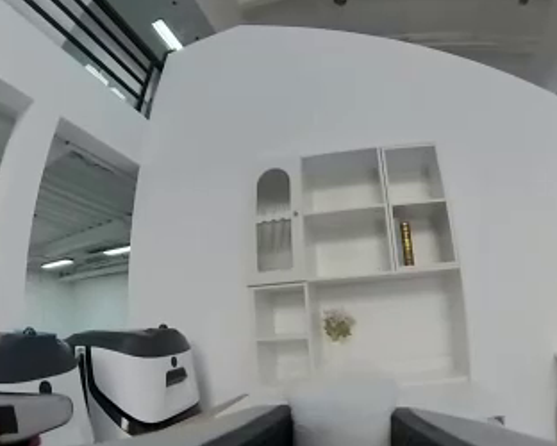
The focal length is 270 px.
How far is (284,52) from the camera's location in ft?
6.772

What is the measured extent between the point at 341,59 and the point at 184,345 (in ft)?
6.934

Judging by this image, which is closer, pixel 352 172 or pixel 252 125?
pixel 352 172

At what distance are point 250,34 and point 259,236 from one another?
1.984 metres

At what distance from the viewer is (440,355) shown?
3.539 ft

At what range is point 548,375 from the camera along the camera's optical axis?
82.4cm

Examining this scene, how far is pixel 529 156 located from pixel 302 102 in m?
1.500

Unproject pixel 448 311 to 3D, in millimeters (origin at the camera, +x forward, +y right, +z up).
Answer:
(1136, 857, -432)

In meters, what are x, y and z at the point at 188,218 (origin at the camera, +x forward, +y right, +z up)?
(1.844, -0.598, 0.038)

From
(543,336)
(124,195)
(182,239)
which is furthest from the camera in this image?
(124,195)

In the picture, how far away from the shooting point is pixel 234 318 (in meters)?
1.520

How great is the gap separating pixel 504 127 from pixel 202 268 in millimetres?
2099

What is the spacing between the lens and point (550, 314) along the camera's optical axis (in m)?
0.924

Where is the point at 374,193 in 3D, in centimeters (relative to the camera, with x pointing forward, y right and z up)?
(146.7, 52.5, 17.8)

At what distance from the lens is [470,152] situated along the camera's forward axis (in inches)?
53.07

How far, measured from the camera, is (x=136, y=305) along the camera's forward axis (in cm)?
182.9

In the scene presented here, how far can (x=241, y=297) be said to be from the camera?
5.051 ft

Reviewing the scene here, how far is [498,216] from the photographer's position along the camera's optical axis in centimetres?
118.4

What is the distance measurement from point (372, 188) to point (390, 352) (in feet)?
2.992

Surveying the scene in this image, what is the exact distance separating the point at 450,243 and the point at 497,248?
395mm

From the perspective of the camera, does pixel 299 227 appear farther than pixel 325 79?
No

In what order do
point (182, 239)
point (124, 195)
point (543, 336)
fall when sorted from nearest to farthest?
1. point (543, 336)
2. point (182, 239)
3. point (124, 195)

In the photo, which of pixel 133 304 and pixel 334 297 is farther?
pixel 133 304
